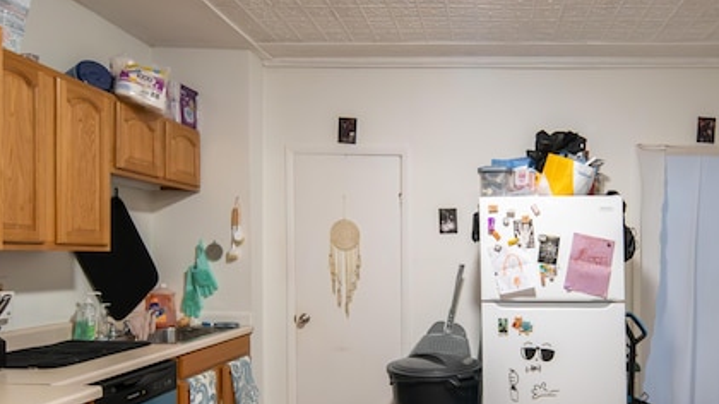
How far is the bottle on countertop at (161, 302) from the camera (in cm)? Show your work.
Endpoints: (160, 283), (160, 328)
Physical span ≈ 26.3 cm
Span in the image = 328 - 283 = 45 px
Focal length ≈ 540 px
Depth = focal length · physical span / span in the image = 540 · 26.3 / 45 = 315.6 cm
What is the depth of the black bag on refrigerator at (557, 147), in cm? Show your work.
Endpoints: (527, 157), (585, 138)
Physical span ≈ 37.4 cm
Span in the image = √((585 - 527)² + (157 - 138)²) = 61 px
Depth = focal length · physical span / span in the image = 540 · 37.4 / 61 = 331.1 cm
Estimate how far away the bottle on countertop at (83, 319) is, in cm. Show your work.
Endpoints: (87, 298), (87, 340)
Physical span ≈ 22.0 cm
Span in the image = 340 - 298 = 42 px
Depth = focal length · physical span / span in the image = 540 · 22.0 / 42 = 282.9 cm
